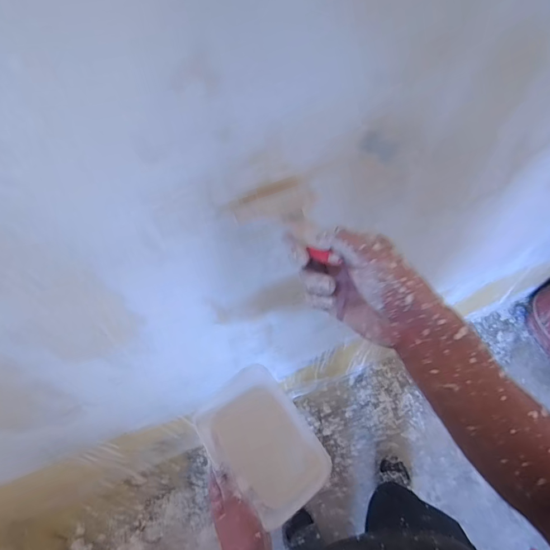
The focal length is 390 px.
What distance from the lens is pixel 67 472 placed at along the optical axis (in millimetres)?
1238

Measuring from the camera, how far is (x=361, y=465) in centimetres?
131.4

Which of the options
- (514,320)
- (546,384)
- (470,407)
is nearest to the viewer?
(470,407)

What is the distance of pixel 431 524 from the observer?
1.954 feet

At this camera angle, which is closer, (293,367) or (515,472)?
(515,472)

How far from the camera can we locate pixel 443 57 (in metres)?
1.432

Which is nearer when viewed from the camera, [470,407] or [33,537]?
[470,407]

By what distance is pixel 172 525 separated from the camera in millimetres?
1232

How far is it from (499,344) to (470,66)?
1.017 meters

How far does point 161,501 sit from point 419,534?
0.986 m

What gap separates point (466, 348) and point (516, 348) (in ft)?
4.677

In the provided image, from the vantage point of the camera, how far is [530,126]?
1.269 meters

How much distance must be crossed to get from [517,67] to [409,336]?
1286 mm

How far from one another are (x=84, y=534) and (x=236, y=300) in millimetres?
1088

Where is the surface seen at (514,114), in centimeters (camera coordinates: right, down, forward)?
(77.2, -51.8, 127.2)

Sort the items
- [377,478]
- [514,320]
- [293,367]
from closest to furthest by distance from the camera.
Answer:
[293,367] → [377,478] → [514,320]

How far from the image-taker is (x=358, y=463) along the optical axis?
1.318 metres

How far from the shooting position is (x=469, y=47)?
134.0 centimetres

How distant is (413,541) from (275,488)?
0.645ft

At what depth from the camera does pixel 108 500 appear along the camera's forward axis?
127.1 cm

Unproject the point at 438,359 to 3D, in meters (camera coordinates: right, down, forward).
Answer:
(0.129, 0.066, 0.312)

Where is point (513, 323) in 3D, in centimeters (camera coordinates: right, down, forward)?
(94.4, 19.4, 156.3)

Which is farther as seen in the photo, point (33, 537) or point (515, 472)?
point (33, 537)
